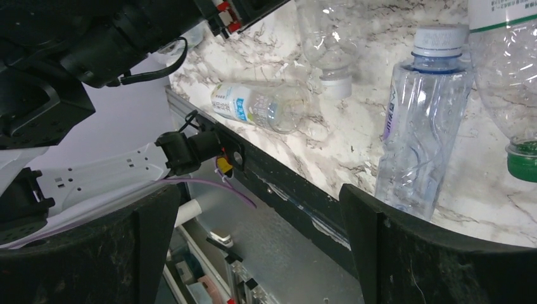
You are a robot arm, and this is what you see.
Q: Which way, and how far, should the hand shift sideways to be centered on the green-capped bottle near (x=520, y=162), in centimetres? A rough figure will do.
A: Looks like 17 cm to the right.
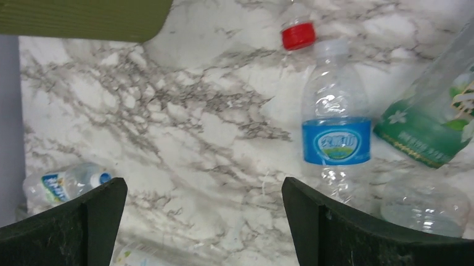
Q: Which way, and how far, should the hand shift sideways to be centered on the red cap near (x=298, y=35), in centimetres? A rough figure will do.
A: Looks like 9 cm to the right.
